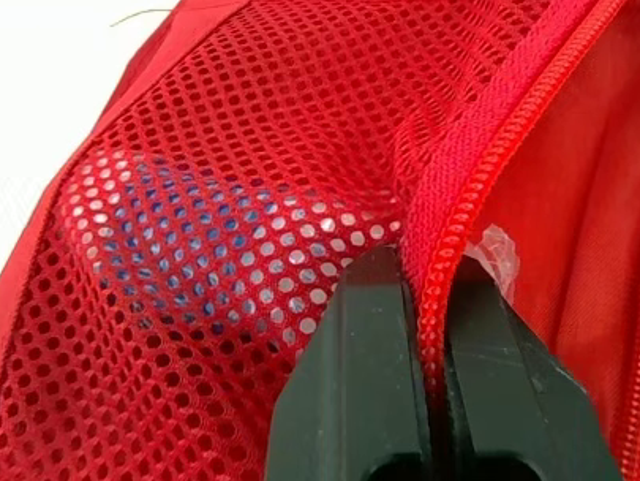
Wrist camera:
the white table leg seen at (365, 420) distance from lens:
white table leg not found
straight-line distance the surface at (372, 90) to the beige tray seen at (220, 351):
not in frame
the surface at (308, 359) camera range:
66 millimetres
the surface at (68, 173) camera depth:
129 millimetres
